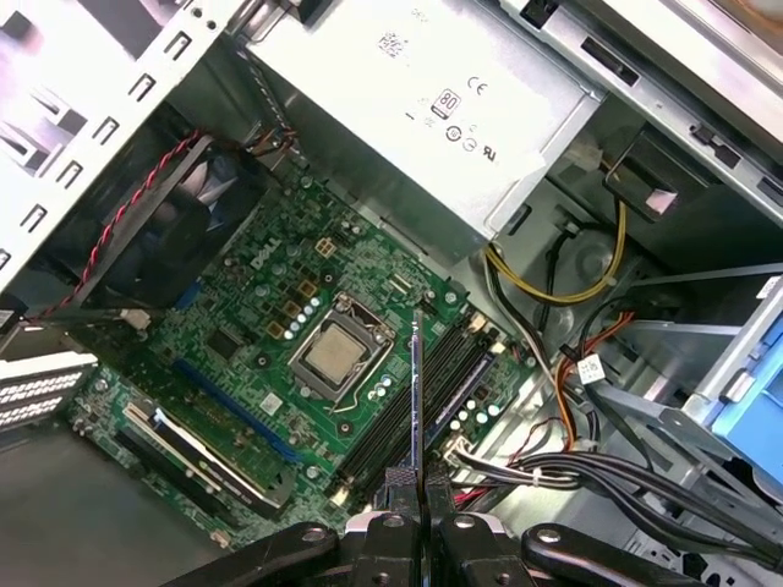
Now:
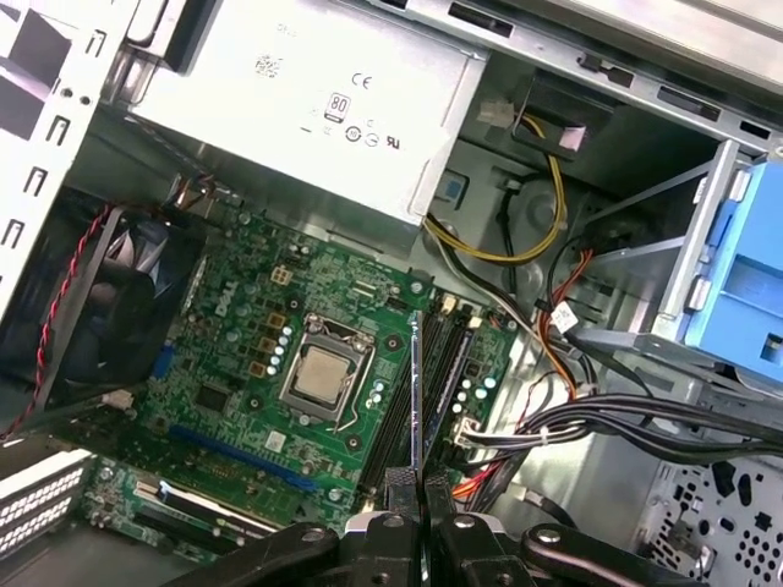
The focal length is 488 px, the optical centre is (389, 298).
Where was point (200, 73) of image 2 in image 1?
[325, 33]
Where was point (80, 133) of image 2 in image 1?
[196, 55]
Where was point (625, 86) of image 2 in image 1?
[729, 166]
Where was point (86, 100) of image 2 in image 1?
[212, 25]
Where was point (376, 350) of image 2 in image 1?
[393, 346]
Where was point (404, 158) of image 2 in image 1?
[495, 171]
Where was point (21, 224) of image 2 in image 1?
[116, 124]
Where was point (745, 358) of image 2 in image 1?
[768, 462]
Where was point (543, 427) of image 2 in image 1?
[537, 468]
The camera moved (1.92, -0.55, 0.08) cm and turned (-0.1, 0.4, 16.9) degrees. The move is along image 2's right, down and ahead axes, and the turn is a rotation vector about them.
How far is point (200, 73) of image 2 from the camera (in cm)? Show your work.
In image 1: (325, 33)
Lens distortion: small
With the camera's turn undone = (325, 33) rotated by (0.1, -0.4, -16.9) degrees = (247, 62)
Parallax in x = 247 - 200 = 47 px
Pixels from centre = 247 - 389 = -142 px
Depth = (focal length * move right - pixels from centre * move ahead) / parallax = (488 * 1.92 - (-142) * 0.08) / 47 = (936.96 - (-11.36)) / 47 = 948.32 / 47 = 20.2 cm
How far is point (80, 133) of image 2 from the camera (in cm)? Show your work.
In image 1: (196, 55)
Lens distortion: small
With the camera's turn undone = (196, 55) rotated by (0.1, -0.4, -16.9) degrees = (129, 121)
Parallax in x = 129 - 80 = 49 px
Pixels from centre = 129 - 389 = -260 px
Depth = (focal length * move right - pixels from centre * move ahead) / parallax = (488 * 1.92 - (-260) * 0.08) / 49 = (936.96 - (-20.8)) / 49 = 957.76 / 49 = 19.5 cm
